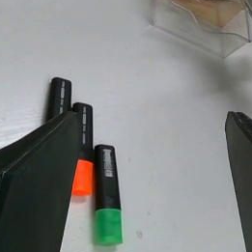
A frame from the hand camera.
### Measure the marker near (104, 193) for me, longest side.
10.4 centimeters

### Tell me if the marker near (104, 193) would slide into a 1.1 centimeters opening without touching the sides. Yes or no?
No

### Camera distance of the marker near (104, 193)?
38.6 centimeters

